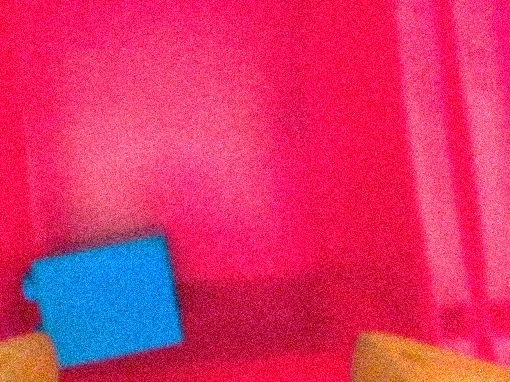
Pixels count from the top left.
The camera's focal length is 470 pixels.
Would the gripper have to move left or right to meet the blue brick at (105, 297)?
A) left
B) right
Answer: A) left
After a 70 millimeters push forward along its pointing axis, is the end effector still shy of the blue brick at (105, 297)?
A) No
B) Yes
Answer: A) No
